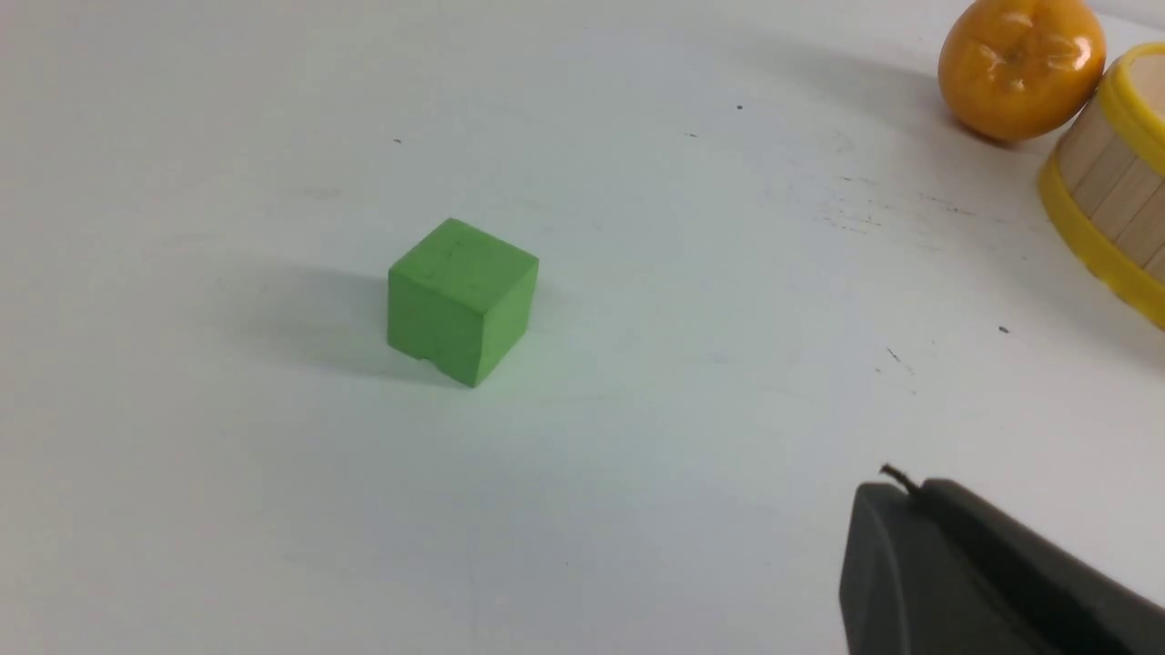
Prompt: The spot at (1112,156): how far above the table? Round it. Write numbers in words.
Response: Four centimetres.

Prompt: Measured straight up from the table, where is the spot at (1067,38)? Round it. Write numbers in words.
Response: Seven centimetres.

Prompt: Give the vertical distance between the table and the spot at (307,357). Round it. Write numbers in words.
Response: Zero centimetres.

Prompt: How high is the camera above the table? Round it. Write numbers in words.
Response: Twenty centimetres.

